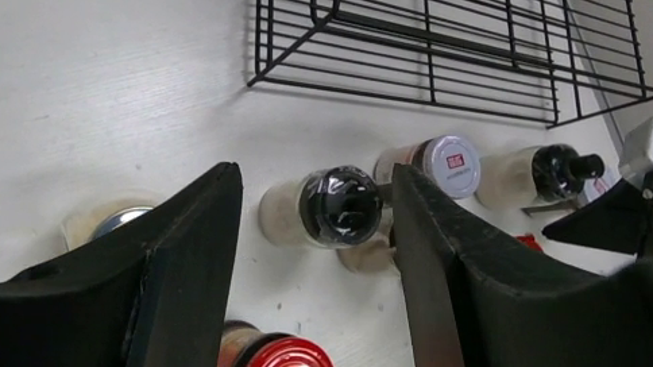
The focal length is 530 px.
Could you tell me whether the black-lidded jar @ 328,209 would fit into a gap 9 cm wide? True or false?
true
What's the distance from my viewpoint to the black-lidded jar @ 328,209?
~391 mm
